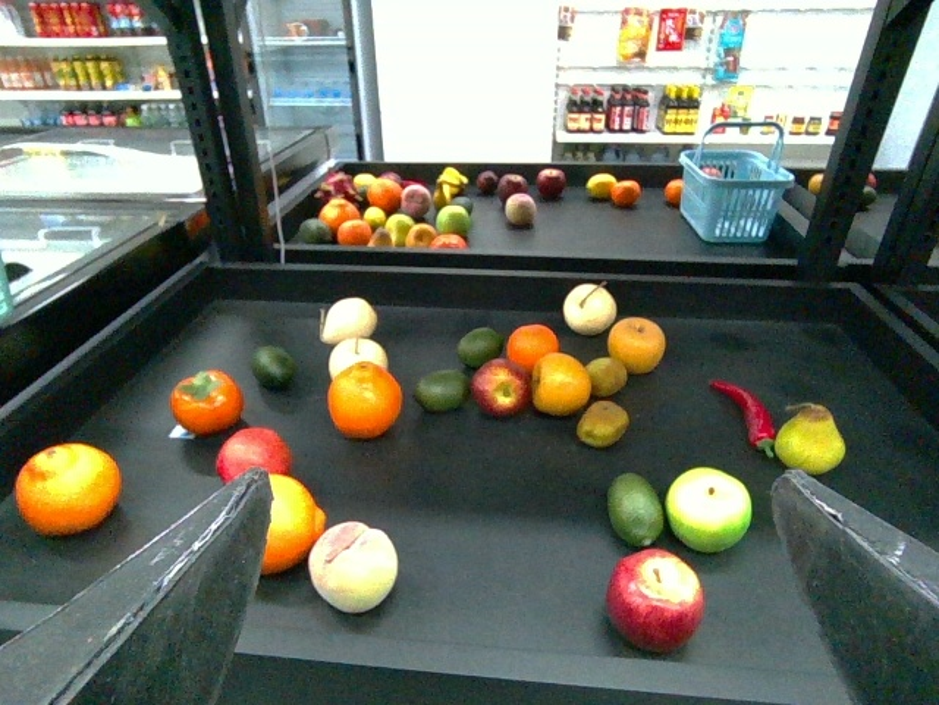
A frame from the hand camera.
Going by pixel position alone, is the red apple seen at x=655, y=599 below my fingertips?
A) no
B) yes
B

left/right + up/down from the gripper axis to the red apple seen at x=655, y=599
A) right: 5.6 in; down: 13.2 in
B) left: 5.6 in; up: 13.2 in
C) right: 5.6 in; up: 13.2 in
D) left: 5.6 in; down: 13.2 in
A

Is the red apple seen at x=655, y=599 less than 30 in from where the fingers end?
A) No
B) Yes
B

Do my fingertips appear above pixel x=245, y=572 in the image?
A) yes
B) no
A

